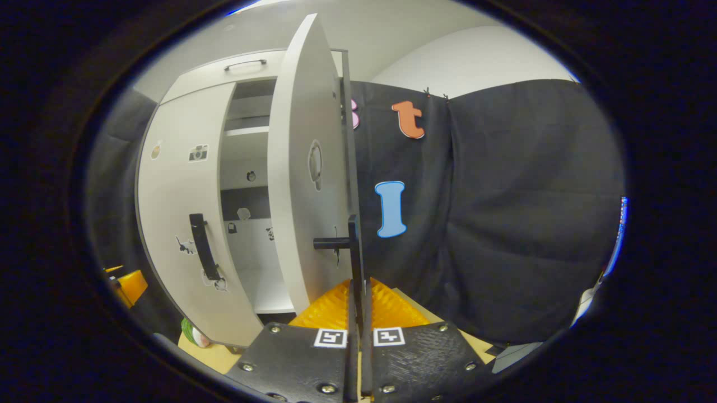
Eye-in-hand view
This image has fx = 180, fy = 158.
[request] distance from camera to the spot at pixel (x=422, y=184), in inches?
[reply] 36.2 in.
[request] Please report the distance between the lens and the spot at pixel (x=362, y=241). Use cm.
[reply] 82.9 cm.
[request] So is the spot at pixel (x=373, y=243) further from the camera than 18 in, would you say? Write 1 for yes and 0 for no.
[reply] 1
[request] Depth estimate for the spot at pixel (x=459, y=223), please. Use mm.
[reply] 929 mm.
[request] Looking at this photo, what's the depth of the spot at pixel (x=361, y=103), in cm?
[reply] 81.0 cm.
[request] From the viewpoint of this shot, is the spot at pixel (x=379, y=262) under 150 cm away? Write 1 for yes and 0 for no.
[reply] 1
